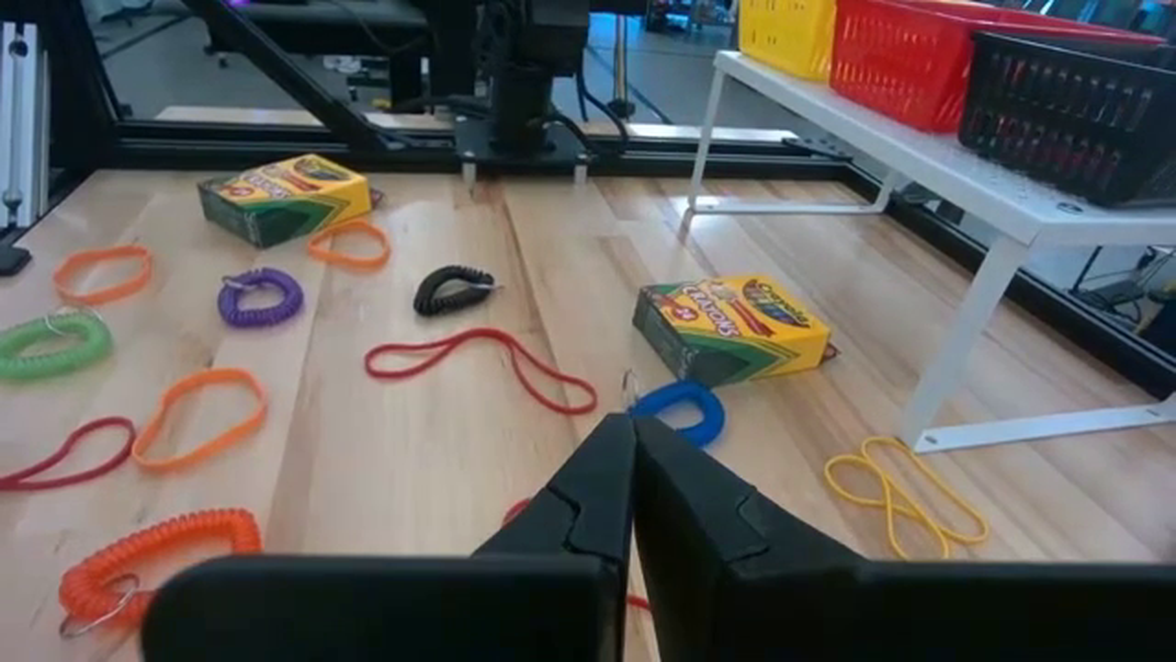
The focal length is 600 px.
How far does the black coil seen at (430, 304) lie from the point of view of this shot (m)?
Depth: 0.373 metres.
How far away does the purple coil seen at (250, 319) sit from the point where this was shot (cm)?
Depth: 34.4 centimetres.
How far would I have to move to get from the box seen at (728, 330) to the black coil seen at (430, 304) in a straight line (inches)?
approx 7.2 inches
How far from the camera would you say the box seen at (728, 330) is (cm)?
That's 34.6 centimetres.
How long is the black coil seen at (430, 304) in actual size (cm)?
5.4 centimetres, roughly.
